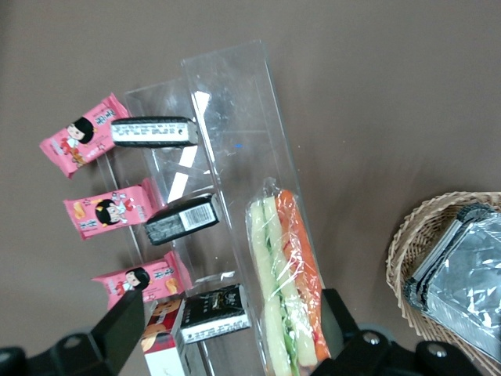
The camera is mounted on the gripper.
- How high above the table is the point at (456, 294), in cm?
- Its height is 5.4 cm.
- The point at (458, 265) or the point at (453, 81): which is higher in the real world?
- It's the point at (458, 265).
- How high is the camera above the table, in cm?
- It's 43.5 cm up.
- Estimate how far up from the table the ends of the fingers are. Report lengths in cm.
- The tips are 29.1 cm up.
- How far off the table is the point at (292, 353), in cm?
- It's 24.9 cm up.
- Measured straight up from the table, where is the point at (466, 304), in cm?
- It's 5.5 cm up.
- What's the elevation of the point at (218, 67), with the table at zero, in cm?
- It's 14.5 cm up.
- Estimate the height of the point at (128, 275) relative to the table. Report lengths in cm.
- Its height is 6.7 cm.
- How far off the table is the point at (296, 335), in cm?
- It's 24.2 cm up.
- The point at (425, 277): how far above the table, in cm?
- It's 7.5 cm up.
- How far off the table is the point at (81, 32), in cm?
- Its height is 0.0 cm.
